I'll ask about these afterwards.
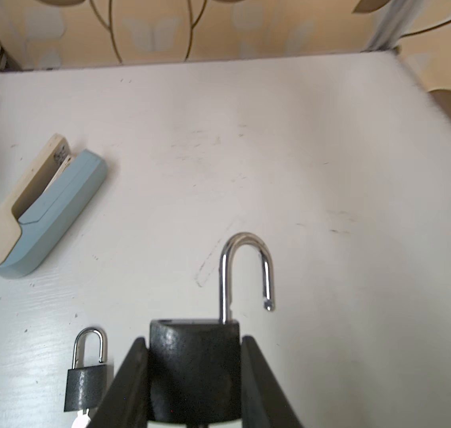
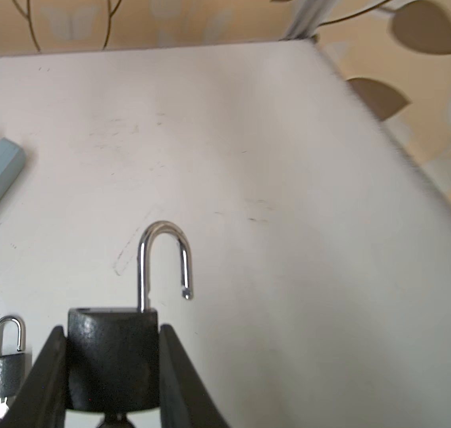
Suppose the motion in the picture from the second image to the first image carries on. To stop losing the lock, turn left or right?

Right

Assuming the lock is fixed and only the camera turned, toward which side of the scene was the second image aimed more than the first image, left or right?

Right

